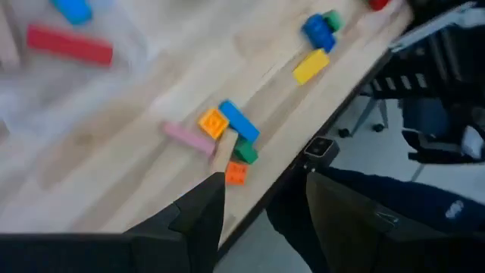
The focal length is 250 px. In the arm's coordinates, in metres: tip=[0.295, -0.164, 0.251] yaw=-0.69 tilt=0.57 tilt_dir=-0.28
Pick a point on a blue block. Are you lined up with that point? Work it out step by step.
Blue block: pixel (239, 122)
Going straight down, the gripper lands at: (155, 131)
Gap right in the image ≈ 0.120 m
Gap up in the image ≈ 0.009 m
Image right, in the arm's axes = (cos(yaw), sin(yaw)) = (cos(-0.69), sin(-0.69)) = (0.771, -0.637)
Image up, in the arm's axes = (-sin(yaw), cos(yaw)) = (0.637, 0.771)
Move = gap right × image right + gap up × image up = 0.120 × (0.771, -0.637) + 0.009 × (0.637, 0.771) = (0.098, -0.070) m
New position = tip + move = (0.295, -0.164) + (0.098, -0.070) = (0.393, -0.234) m
Distance to move = √(0.098² + (-0.070)²) = 0.120 m
Lined up (within 0.02 m)? 0.120 ≥ 0.02, so no
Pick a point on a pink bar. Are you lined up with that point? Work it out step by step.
Pink bar: pixel (195, 140)
Going straight down, the gripper lands at: (155, 131)
Gap right in the image ≈ 0.050 m
Gap up in the image ≈ -0.013 m
Image right, in the arm's axes = (cos(yaw), sin(yaw)) = (cos(-0.69), sin(-0.69)) = (0.771, -0.637)
Image up, in the arm's axes = (-sin(yaw), cos(yaw)) = (0.637, 0.771)
Move = gap right × image right + gap up × image up = 0.050 × (0.771, -0.637) + (-0.013) × (0.637, 0.771) = (0.030, -0.042) m
New position = tip + move = (0.295, -0.164) + (0.030, -0.042) = (0.325, -0.206) m
Distance to move = √(0.030² + (-0.042)²) = 0.052 m
Lined up (within 0.02 m)? 0.052 ≥ 0.02, so no
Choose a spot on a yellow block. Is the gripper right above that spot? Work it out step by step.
Yellow block: pixel (315, 61)
Going straight down, the gripper lands at: (155, 131)
Gap right in the image ≈ 0.265 m
Gap up in the image ≈ 0.110 m
Image right, in the arm's axes = (cos(yaw), sin(yaw)) = (cos(-0.69), sin(-0.69)) = (0.771, -0.637)
Image up, in the arm's axes = (-sin(yaw), cos(yaw)) = (0.637, 0.771)
Move = gap right × image right + gap up × image up = 0.265 × (0.771, -0.637) + 0.110 × (0.637, 0.771) = (0.274, -0.084) m
New position = tip + move = (0.295, -0.164) + (0.274, -0.084) = (0.569, -0.248) m
Distance to move = √(0.274² + (-0.084)²) = 0.287 m
Lined up (within 0.02 m)? 0.287 ≥ 0.02, so no
